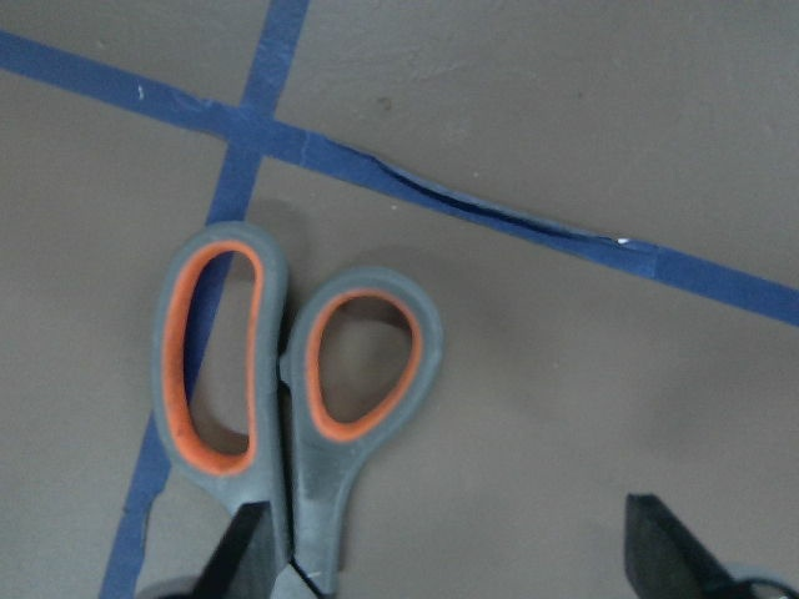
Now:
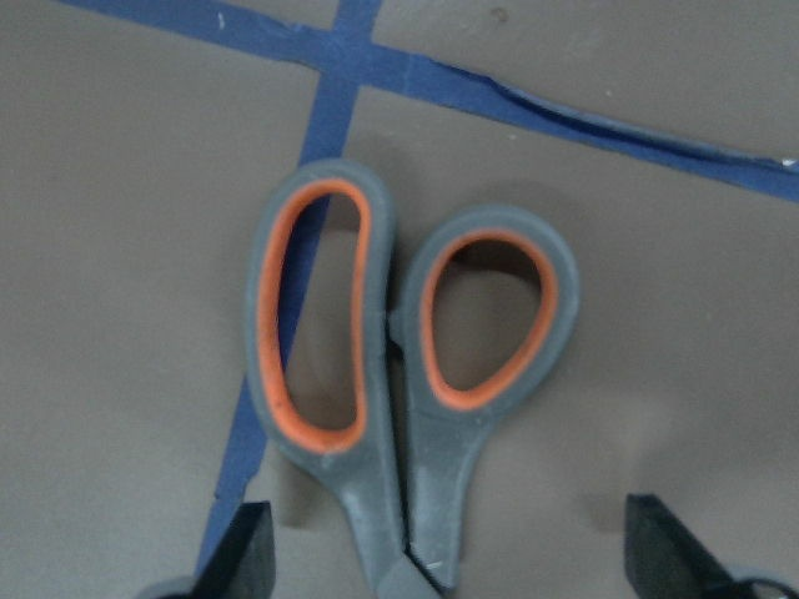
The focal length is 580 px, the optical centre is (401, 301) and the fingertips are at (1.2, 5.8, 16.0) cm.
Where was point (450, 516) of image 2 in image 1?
[328, 532]
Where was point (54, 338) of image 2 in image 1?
out of view
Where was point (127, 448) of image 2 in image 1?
[44, 467]
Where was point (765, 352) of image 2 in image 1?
[602, 395]
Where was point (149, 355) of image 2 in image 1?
[65, 384]
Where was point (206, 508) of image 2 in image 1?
[116, 521]
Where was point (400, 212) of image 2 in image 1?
[292, 270]
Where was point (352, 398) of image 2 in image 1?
[245, 429]
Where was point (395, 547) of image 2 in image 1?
[280, 558]
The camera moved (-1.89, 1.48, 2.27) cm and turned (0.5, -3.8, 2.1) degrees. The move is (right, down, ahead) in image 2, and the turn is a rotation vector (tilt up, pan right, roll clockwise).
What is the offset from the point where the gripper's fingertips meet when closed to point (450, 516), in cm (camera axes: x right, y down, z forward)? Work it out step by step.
In image 1: (328, 532)
Lens distortion: small
Without the rotation = (328, 532) rotated by (-0.5, 3.8, -2.1) degrees = (375, 538)
Parallax in x = 375 − 450 = -75 px
Pixels from centre = 375 − 401 = -26 px
Depth = (focal length × move right − pixels from centre × move ahead) ÷ parallax = (580 × (-1.89) − (-26) × 2.27) ÷ (-75) = (-1096.2 − (-59.02)) ÷ (-75) = -1037.18 ÷ (-75) = 13.8 cm
Right of the camera = (x − centre x) × depth ÷ focal length = (450 − 401) × 13.8 ÷ 580 = 1.2 cm
Down from the camera = (y − centre y) × depth ÷ focal length = (516 − 301) × 13.8 ÷ 580 = 5.1 cm
From the fingertips = (right, down, depth) − fingertips = (1.2, 5.1, 13.8) − (1.2, 5.8, 16.0) = (0.0, -0.7, -2.2) cm
If I closed now, would that point be between the fingertips? yes
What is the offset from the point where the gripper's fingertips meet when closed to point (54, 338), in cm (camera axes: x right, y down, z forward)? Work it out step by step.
In image 1: out of view, so can't triangulate
Estimated depth ≈ 14.9 cm
Right of the camera = (x − centre x) × depth ÷ focal length = (54 − 401) × 14.9 ÷ 580 = -8.9 cm
Down from the camera = (y − centre y) × depth ÷ focal length = (338 − 301) × 14.9 ÷ 580 = 1.0 cm
From the fingertips = (right, down, depth) − fingertips = (-8.9, 1.0, 14.9) − (1.2, 5.8, 16.0) = (-10.1, -4.8, -1.1) cm
If I closed now, would that point be between the fingertips? no
